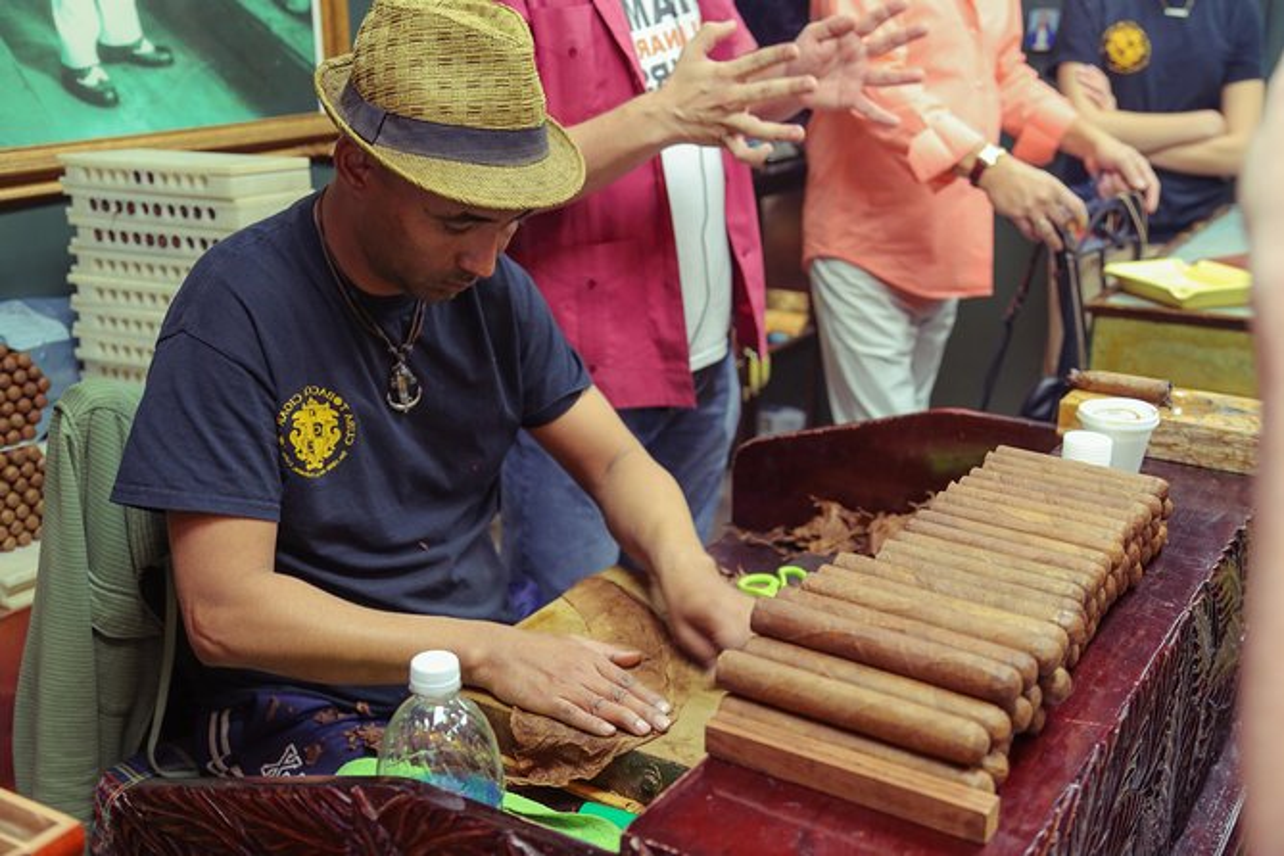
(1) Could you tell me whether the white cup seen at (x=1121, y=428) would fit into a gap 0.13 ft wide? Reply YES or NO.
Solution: NO.
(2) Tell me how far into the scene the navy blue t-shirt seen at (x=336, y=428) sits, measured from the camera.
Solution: 6.7 ft.
